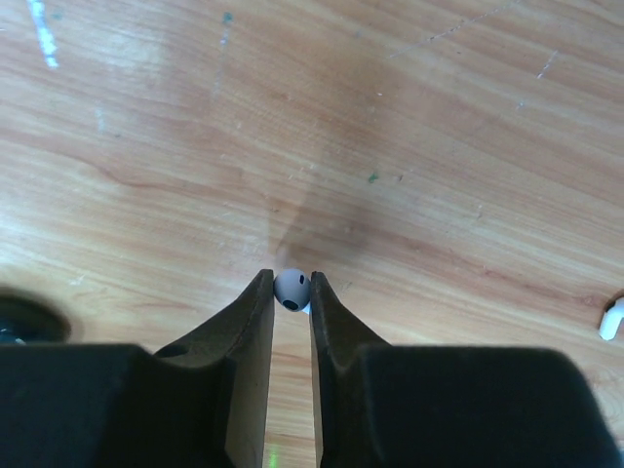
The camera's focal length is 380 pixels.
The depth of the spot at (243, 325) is 9.1 cm.
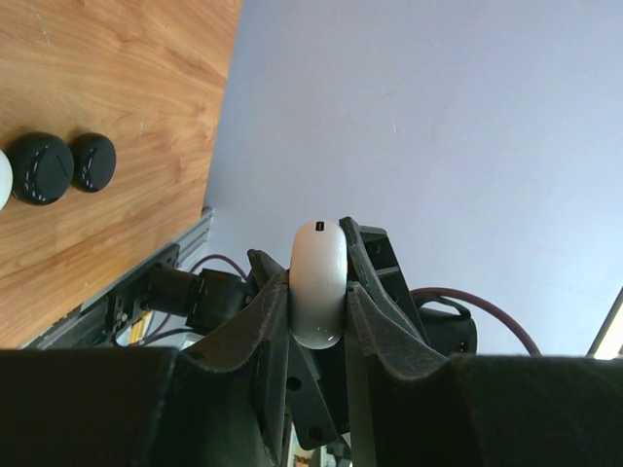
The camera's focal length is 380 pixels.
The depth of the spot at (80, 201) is 32.5 cm.
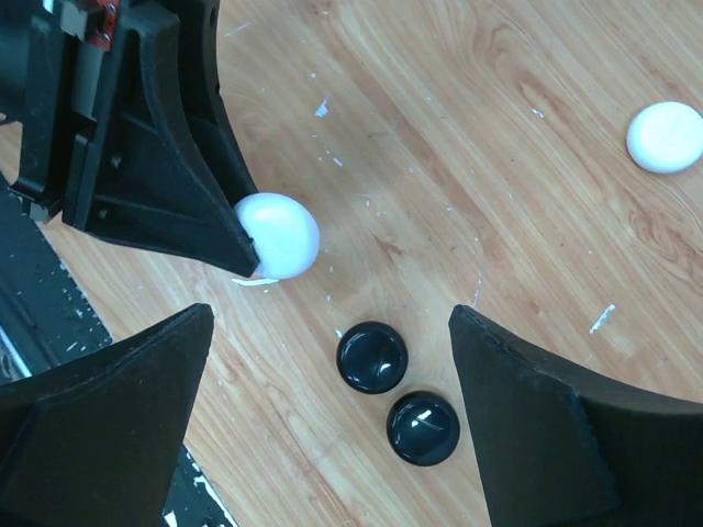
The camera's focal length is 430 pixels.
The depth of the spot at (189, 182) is 17.7 cm.
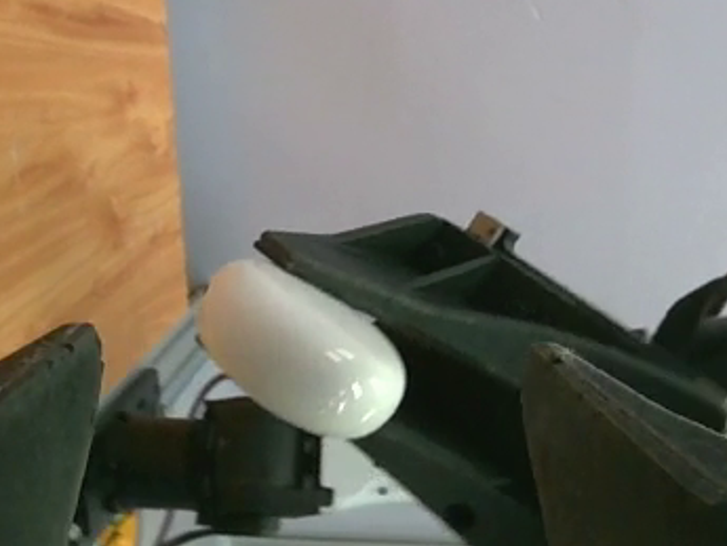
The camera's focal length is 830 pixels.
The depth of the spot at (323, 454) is 52.8 cm.
